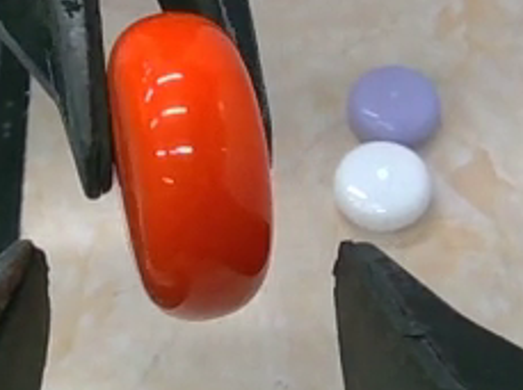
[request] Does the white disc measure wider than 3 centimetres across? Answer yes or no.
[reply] Yes
